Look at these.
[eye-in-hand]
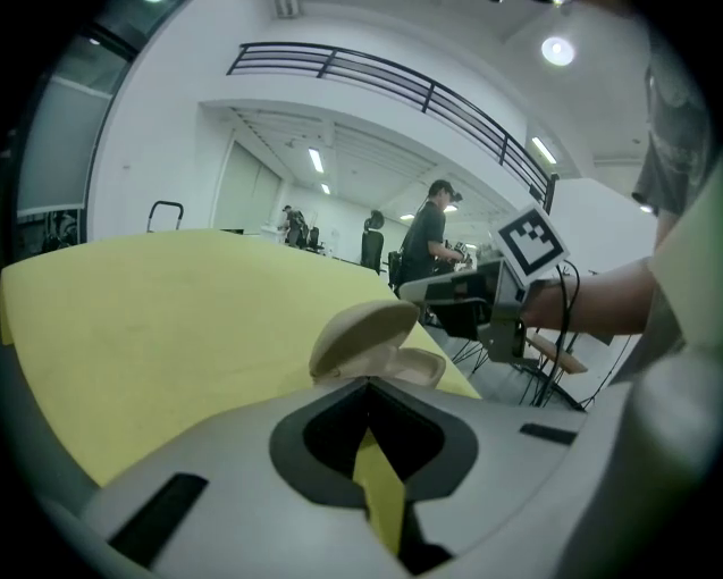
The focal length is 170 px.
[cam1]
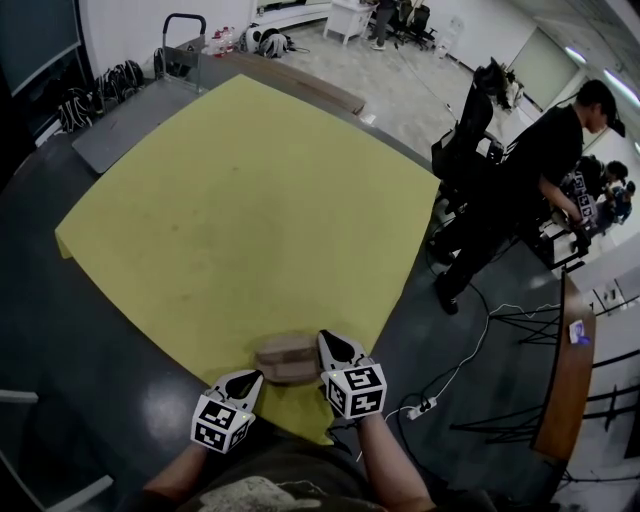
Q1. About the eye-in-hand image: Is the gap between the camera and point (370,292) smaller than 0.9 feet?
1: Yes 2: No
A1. 2

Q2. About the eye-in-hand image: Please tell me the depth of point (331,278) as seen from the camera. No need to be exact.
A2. 2 feet

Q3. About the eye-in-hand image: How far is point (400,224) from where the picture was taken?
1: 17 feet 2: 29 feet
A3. 1

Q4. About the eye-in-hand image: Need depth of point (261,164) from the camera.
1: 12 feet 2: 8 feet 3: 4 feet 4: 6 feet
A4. 1

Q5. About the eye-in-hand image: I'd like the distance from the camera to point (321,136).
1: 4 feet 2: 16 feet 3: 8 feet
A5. 3

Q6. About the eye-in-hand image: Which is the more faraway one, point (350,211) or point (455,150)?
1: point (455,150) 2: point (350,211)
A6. 2

